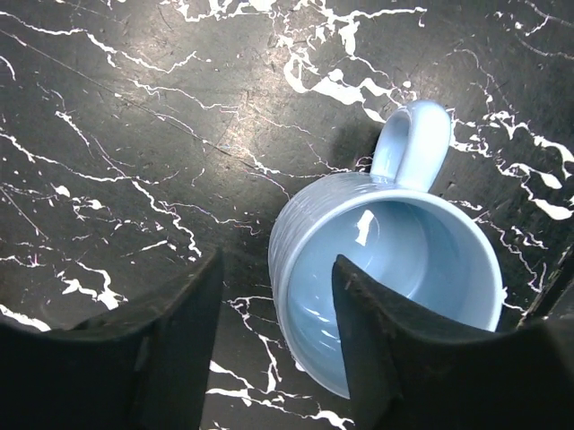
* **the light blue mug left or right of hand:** right
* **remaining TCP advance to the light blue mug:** 2 in
